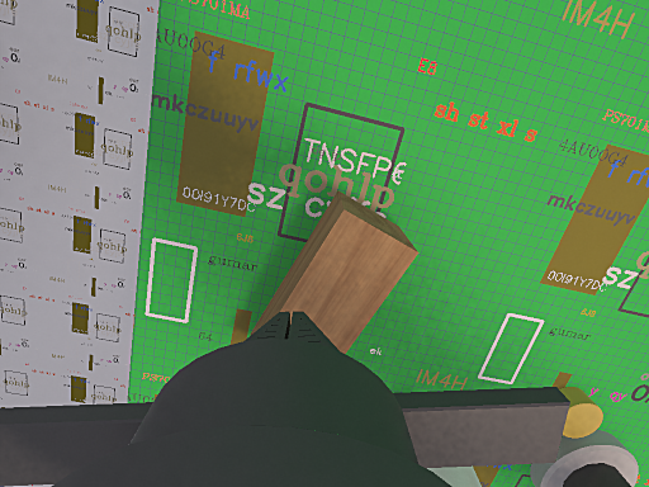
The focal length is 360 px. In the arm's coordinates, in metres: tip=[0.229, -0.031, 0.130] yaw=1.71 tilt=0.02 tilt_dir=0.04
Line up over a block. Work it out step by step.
Block: pixel (344, 272)
Spot straight below the gripper: (302, 219)
Error right in the picture ≈ 0.026 m
Error up in the picture ≈ -0.019 m
Picture right, in the arm's axes = (cos(yaw), sin(yaw)) = (cos(1.71), sin(1.71)) = (-0.139, 0.990)
Picture up, in the arm's axes = (-sin(yaw), cos(yaw)) = (-0.990, -0.139)
Move = error right × picture right + error up × picture up = 0.026 × (-0.139, 0.990) + (-0.019) × (-0.990, -0.139) = (0.015, 0.028) m
Target = tip + move = (0.229, -0.031) + (0.015, 0.028) = (0.244, -0.003) m
Distance to move = √(0.015² + 0.028²) = 0.032 m
Lined up already (within 0.02 m)? 0.032 ≥ 0.02, so no
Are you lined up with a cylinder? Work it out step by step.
Cylinder: pixel (581, 414)
Spot straight below the gripper: (302, 219)
Error right in the picture ≈ 0.228 m
Error up in the picture ≈ -0.169 m
Picture right, in the arm's axes = (cos(yaw), sin(yaw)) = (cos(1.71), sin(1.71)) = (-0.139, 0.990)
Picture up, in the arm's axes = (-sin(yaw), cos(yaw)) = (-0.990, -0.139)
Move = error right × picture right + error up × picture up = 0.228 × (-0.139, 0.990) + (-0.169) × (-0.990, -0.139) = (0.136, 0.249) m
Target = tip + move = (0.229, -0.031) + (0.136, 0.249) = (0.365, 0.218) m
Distance to move = √(0.136² + 0.249²) = 0.284 m
Lined up (within 0.02 m)? 0.284 ≥ 0.02, so no
